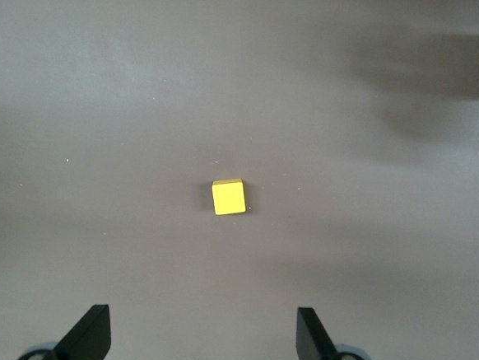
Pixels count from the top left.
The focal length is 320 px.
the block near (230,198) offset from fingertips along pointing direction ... 35.5 cm.
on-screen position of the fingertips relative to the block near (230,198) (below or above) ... Below.
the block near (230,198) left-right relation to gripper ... Right.
